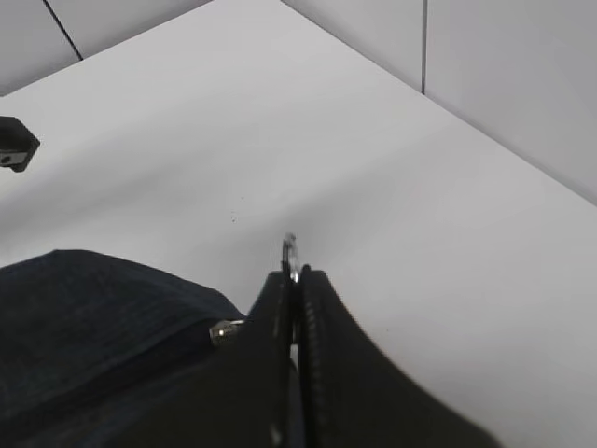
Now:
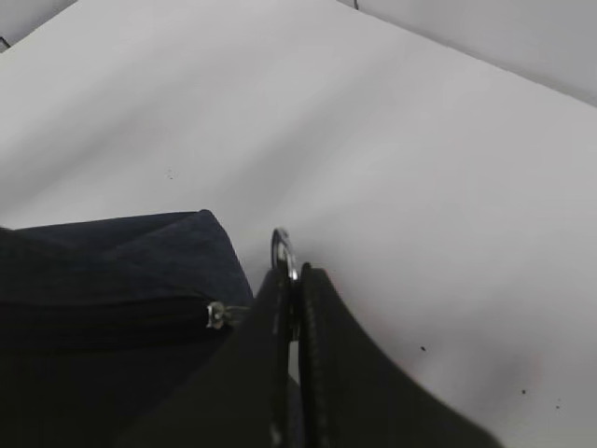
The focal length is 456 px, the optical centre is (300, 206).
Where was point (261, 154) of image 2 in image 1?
[321, 229]
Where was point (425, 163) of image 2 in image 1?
[475, 270]
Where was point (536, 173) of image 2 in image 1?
[576, 300]
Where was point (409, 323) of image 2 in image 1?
hidden
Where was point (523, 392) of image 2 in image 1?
out of view
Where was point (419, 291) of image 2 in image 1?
[461, 392]
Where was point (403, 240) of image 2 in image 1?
[449, 339]
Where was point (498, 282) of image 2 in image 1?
[535, 397]
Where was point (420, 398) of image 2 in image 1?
on the gripper
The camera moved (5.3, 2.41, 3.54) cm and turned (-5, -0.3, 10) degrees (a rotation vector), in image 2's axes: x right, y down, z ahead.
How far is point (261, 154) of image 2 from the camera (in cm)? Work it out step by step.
In image 1: (321, 229)
Lens distortion: small
Corrected for the turn = (321, 229) rotated by (5, 0.3, -10) degrees = (324, 185)
Parallax in x = 324 − 261 = 63 px
Pixels from centre = 324 − 300 = 24 px
Depth = (focal length × move right − pixels from centre × move ahead) ÷ parallax = (456 × 5.3 − 24 × 3.54) ÷ 63 = (2416.8 − 84.96) ÷ 63 = 2331.84 ÷ 63 = 37.0 cm
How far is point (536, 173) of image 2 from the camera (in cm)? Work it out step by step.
In image 1: (576, 300)
Lens distortion: small
Corrected for the turn = (576, 300) rotated by (5, 0.3, -10) degrees = (585, 211)
Parallax in x = 585 − 536 = 49 px
Pixels from centre = 585 − 300 = 285 px
Depth = (focal length × move right − pixels from centre × move ahead) ÷ parallax = (456 × 5.3 − 285 × 3.54) ÷ 49 = (2416.8 − 1008.9) ÷ 49 = 1407.9 ÷ 49 = 28.7 cm
